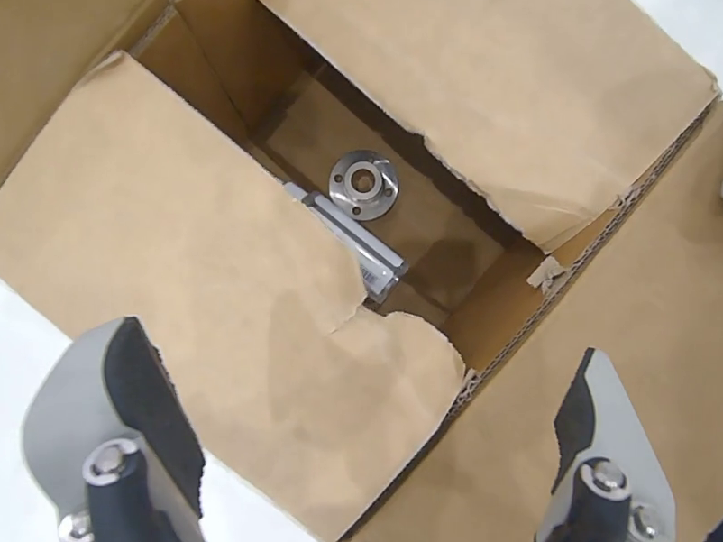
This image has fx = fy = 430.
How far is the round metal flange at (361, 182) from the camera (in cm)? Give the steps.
Actual span ≈ 5.9 cm
Endpoints: (336, 163), (393, 206)
Span in pixels = √((393 − 336)² + (206 − 163)²) = 71 px
Distance = focal length × actual span ÷ span in pixels = 430 × 5.9 ÷ 71 = 35.7 cm
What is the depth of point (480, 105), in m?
0.223
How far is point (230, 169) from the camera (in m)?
0.192
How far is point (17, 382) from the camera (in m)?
0.357
